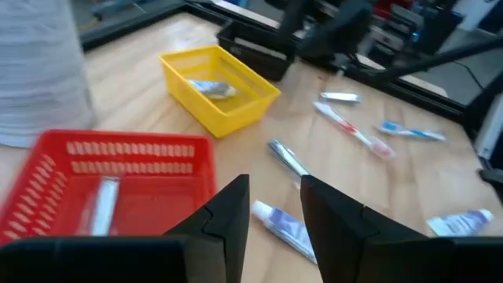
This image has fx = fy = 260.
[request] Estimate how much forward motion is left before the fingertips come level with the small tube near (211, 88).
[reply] 27.7 centimetres.
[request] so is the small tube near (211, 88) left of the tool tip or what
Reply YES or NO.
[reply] YES.
